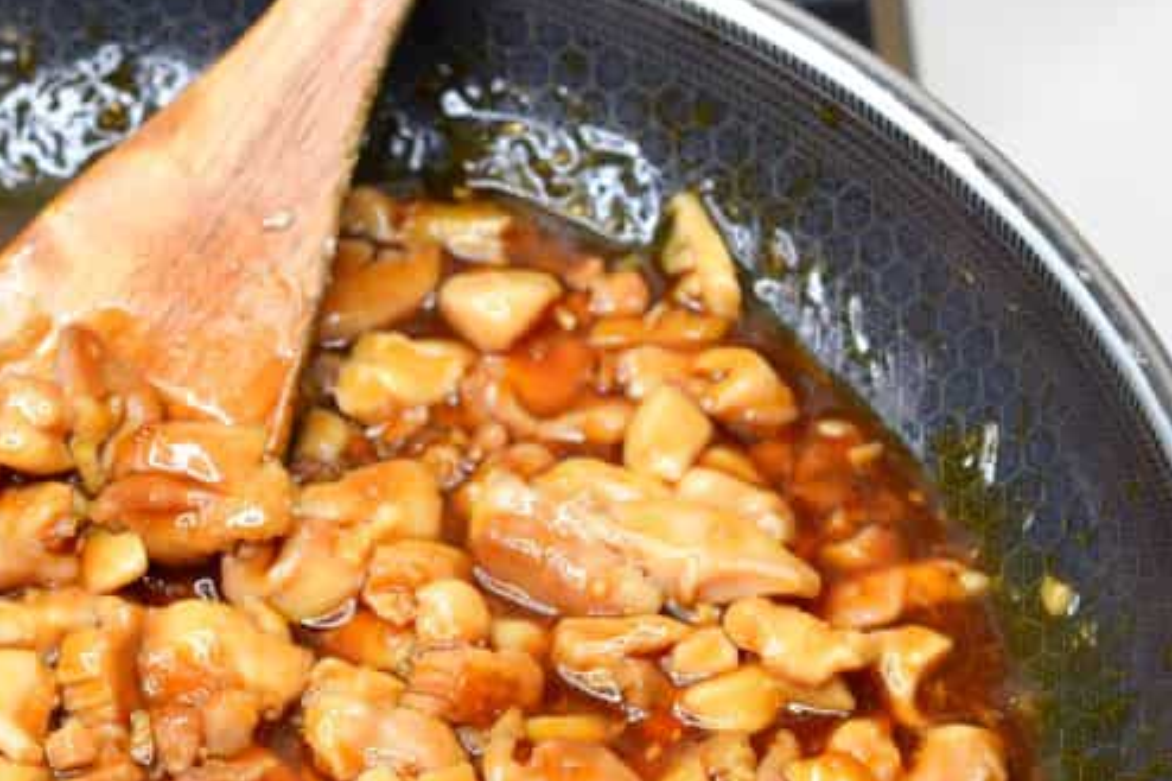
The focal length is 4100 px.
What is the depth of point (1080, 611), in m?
0.520
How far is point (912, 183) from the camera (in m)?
0.536
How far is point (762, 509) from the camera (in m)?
0.532
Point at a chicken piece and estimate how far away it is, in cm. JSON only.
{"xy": [620, 544], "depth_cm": 52.6}
